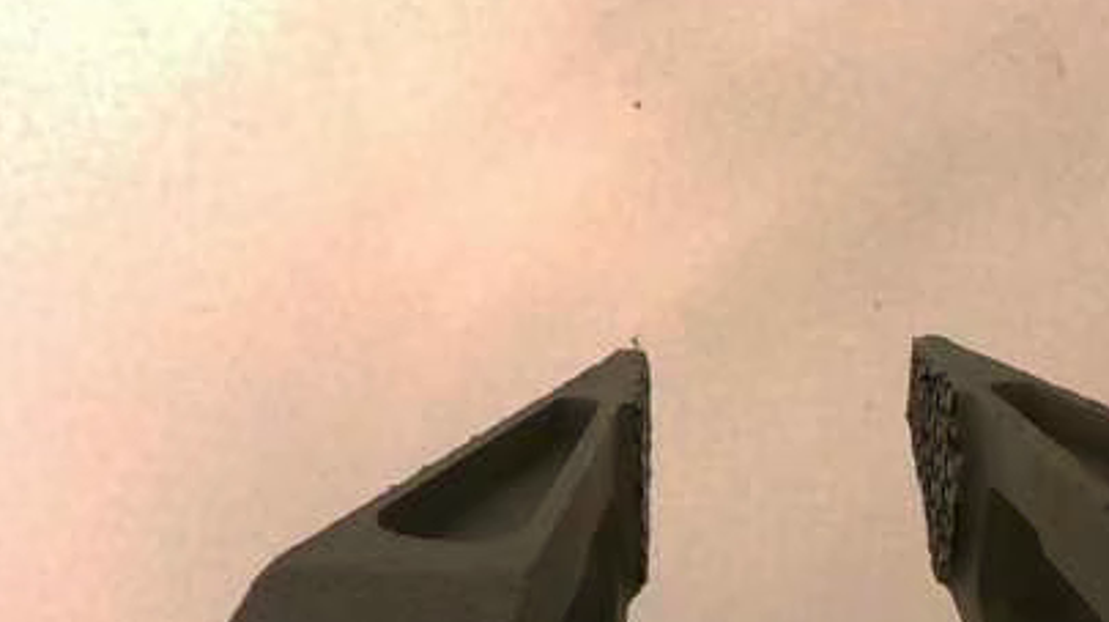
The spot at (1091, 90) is 0.000 m above the table.
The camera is 0.301 m above the table.
